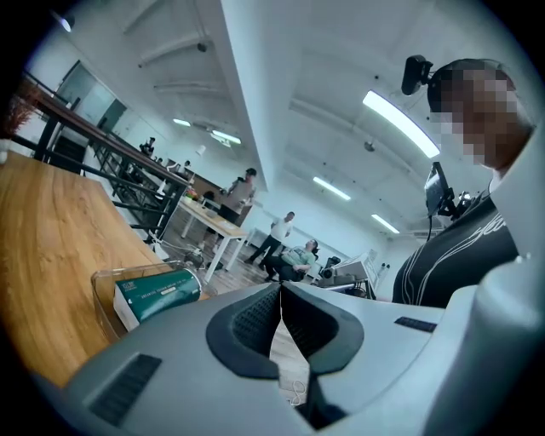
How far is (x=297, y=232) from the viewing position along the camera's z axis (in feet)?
16.17

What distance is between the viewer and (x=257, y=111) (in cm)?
164.1

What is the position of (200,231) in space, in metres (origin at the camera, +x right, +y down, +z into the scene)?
(-2.108, 0.360, 3.202)

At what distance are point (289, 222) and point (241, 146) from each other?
11.368 ft

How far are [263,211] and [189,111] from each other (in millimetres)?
5407

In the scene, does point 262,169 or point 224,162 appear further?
point 224,162

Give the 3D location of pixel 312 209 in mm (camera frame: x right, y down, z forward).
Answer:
(1404, -326, 5024)

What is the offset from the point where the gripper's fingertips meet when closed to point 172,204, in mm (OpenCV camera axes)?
(-1219, -207, 1127)

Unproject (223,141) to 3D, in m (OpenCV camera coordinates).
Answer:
(-2.049, -2.892, 4.244)

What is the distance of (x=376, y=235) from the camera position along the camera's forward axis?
4.87 meters

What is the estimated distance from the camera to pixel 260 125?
194.8cm

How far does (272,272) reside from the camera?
2690 millimetres

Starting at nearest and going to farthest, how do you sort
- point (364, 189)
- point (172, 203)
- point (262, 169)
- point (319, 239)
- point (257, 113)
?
point (172, 203)
point (257, 113)
point (262, 169)
point (364, 189)
point (319, 239)

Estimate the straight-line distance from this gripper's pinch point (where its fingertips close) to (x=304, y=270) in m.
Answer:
2.52

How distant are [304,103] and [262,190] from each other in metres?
3.43

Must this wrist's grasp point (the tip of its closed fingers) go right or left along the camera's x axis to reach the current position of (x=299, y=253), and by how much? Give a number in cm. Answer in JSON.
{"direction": "right", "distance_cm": 44.8}

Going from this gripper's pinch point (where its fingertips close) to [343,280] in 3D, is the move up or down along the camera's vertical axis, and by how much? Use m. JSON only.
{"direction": "down", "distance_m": 0.055}

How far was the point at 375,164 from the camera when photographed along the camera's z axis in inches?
104.68

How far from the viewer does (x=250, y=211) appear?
16.576ft

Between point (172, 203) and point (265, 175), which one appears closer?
point (172, 203)

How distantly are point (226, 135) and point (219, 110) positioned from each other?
94.9 cm

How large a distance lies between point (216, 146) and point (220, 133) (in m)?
1.68

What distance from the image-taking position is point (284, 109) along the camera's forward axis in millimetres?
2313

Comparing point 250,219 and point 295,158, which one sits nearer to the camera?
point 295,158

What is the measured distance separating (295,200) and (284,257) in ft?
9.65

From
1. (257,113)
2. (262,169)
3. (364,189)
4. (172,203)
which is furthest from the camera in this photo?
(364,189)

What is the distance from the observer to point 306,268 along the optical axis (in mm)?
2383
